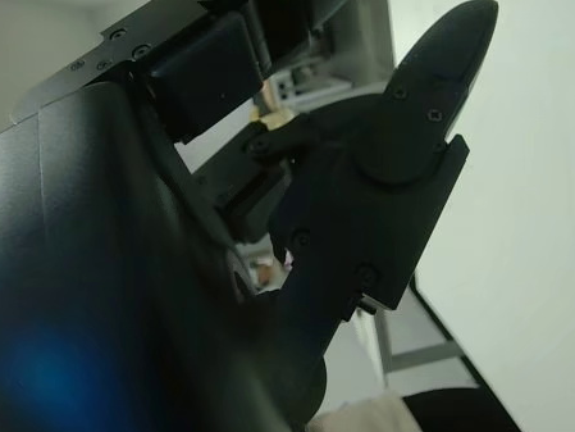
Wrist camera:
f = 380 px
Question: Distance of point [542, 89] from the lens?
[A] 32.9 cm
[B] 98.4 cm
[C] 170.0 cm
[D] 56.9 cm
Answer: [A]

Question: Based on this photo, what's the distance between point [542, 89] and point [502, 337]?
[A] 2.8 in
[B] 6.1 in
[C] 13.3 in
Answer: [C]

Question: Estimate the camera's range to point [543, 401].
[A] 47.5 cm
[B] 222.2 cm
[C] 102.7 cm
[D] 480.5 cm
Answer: [A]

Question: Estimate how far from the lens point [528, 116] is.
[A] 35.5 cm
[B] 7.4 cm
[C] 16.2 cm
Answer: [A]

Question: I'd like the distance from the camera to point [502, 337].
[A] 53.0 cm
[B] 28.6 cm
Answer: [A]

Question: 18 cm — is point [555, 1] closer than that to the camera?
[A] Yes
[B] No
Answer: [B]

